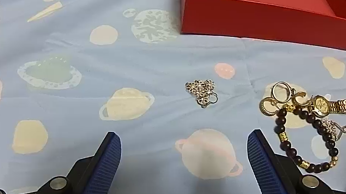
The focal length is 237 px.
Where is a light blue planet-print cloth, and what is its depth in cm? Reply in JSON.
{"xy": [31, 50], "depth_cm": 20.2}
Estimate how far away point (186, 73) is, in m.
0.208
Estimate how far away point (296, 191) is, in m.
0.071
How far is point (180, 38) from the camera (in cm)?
23.2
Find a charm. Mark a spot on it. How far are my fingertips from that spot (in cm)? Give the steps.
Where the fingertips would meet: at (184, 138), depth ≈ 13.1 cm
Charm: at (202, 90), depth ≈ 20.0 cm
Ahead = object depth − fingertip depth = 20.0 − 13.1 = 6.9 cm
Right of the fingertips ≈ 1.5 cm
Down from the fingertips ≈ -2.3 cm
Total distance = √(ahead² + right² + down²) = √(6.9² + 1.5² + (-2.3)²) = 7.4 cm
